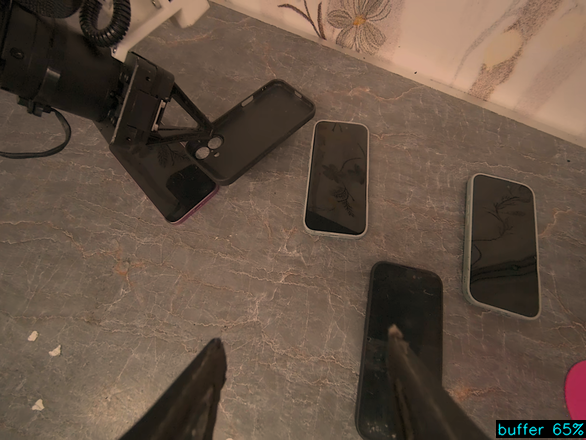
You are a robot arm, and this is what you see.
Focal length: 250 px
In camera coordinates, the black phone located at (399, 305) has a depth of 0.25m.
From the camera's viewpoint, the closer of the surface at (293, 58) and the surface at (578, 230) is the surface at (578, 230).
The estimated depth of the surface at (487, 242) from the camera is 0.27m.
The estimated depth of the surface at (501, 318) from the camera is 0.25m.
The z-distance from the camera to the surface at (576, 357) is 0.24m.
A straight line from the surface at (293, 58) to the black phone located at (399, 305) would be 0.36m long.
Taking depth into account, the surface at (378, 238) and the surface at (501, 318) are 0.14m apart.
